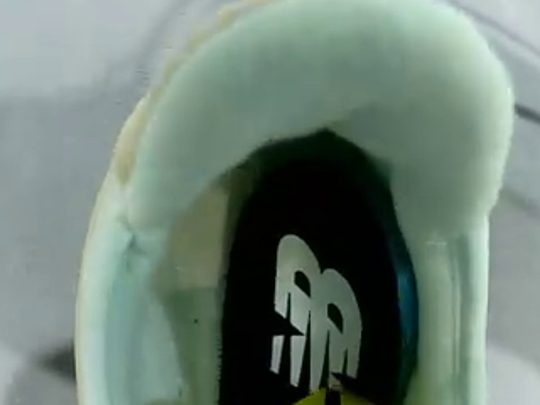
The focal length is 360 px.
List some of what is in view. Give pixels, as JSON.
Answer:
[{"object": "shoe", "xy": [323, 93]}]

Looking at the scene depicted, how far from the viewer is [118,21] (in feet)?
0.487

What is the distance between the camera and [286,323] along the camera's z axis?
0.115 m

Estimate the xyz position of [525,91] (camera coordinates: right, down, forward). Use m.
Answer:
(0.153, -0.077, 0.175)

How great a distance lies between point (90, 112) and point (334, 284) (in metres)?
0.125

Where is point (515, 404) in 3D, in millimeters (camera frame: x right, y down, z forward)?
(139, 113, 145)

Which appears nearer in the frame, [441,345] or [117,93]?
[441,345]

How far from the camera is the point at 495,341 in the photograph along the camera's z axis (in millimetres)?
149

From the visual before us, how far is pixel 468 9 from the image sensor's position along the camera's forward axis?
0.179 m

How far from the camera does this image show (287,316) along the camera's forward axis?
115 mm

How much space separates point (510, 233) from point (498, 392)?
0.294 ft

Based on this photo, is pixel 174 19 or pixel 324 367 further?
pixel 174 19

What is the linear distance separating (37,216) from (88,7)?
105mm

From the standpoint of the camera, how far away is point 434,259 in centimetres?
8.8

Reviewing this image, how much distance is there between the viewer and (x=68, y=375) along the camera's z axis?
0.124 m

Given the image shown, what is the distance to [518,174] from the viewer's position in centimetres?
16.5

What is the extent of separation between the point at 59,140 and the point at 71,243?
0.148ft

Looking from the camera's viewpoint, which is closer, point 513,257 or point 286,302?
point 286,302
